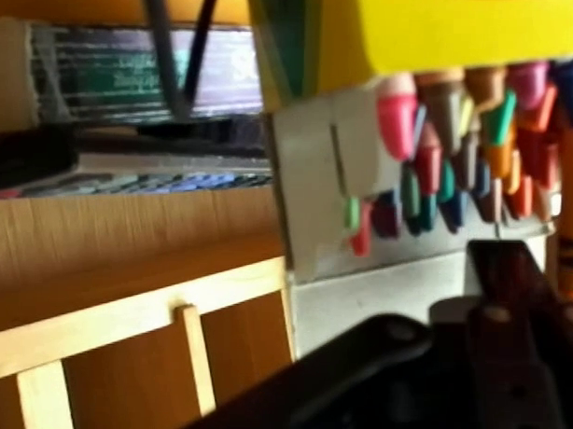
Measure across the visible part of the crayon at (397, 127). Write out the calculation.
Actual span ≈ 1.3 cm
Endpoints: (397, 76), (397, 159)
Span in the image = 159 - 76 = 83 px
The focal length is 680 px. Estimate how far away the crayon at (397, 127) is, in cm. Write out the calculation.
Depth = focal length · actual span / span in the image = 680 · 1.3 / 83 = 10.7 cm
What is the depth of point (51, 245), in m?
0.420
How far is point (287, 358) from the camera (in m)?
0.371
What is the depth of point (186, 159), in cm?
19.7
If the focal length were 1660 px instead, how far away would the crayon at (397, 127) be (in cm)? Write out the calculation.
Depth = focal length · actual span / span in the image = 1660 · 1.3 / 83 = 26.0 cm
